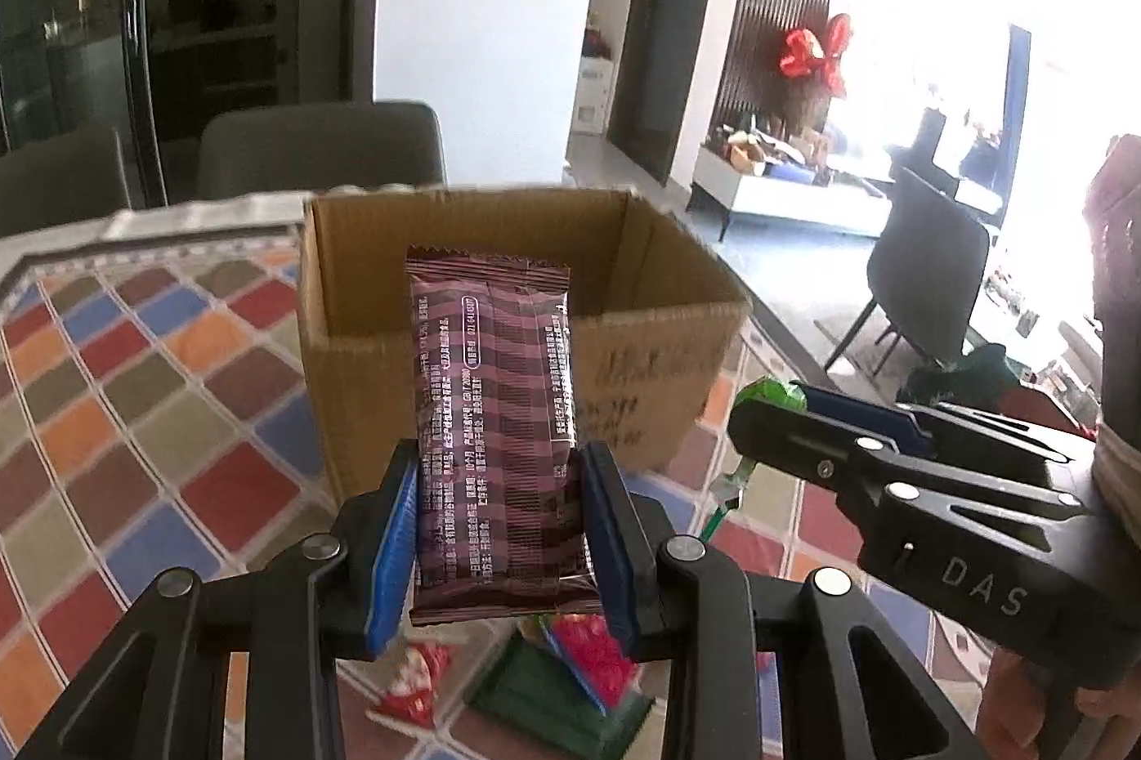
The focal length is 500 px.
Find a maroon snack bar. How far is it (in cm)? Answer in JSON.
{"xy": [500, 529], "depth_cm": 10.7}
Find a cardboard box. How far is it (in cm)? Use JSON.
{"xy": [646, 267], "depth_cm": 35.2}
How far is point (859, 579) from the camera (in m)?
0.263
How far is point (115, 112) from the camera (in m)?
2.006
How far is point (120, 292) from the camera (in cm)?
43.4
